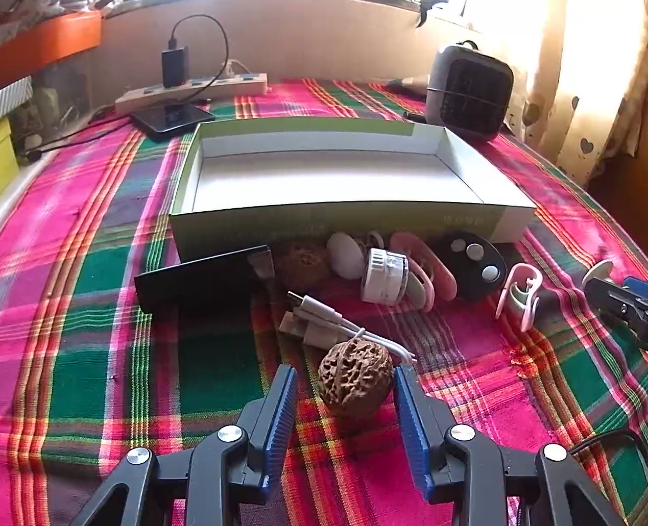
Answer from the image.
### What distance is there between the surface at (128, 268) and the surface at (333, 167) in inches? Answer in a sentence.
I'd say 7.0 inches.

### Give me the range from the camera to the surface at (220, 390). (Unit: inches) Tell me briefly.
Somewhere near 4.7 inches.

### Quick one: the surface at (333, 167) or the surface at (216, 247), which is farther out from the camera? Answer in a sentence.
It would be the surface at (333, 167).

### What depth does the camera see the surface at (191, 155) at in inches? Answer in a sentence.
I'd say 8.1 inches.

